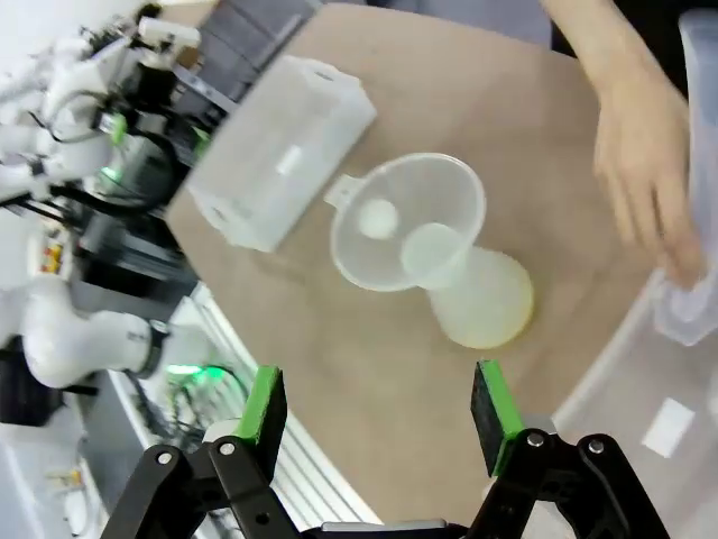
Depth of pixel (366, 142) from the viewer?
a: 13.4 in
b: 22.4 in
b
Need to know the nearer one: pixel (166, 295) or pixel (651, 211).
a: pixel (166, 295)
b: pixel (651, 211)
b
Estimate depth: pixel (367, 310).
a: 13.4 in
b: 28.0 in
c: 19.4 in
c
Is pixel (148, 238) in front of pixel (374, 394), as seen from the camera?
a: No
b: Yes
a
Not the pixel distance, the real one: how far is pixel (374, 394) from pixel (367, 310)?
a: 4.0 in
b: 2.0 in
a
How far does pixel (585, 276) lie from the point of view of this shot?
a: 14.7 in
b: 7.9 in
a
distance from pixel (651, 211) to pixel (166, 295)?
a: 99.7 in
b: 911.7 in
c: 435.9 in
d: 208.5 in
a
